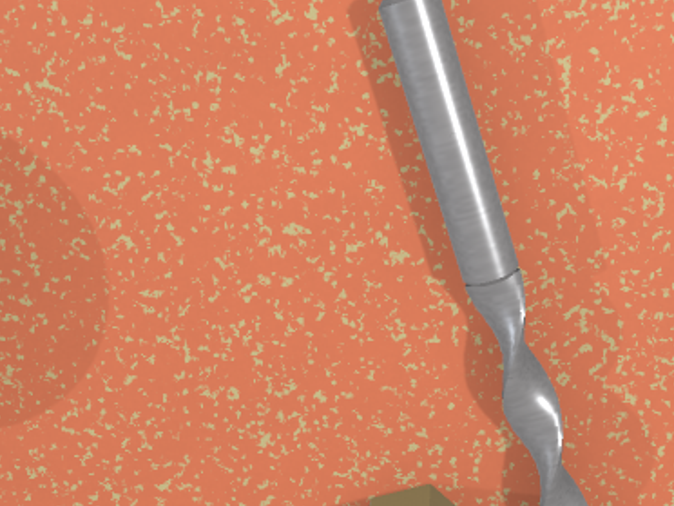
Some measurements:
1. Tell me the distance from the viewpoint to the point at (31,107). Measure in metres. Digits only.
0.176
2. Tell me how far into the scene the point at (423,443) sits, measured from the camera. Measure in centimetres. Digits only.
18.6
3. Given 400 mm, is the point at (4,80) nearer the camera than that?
Yes.
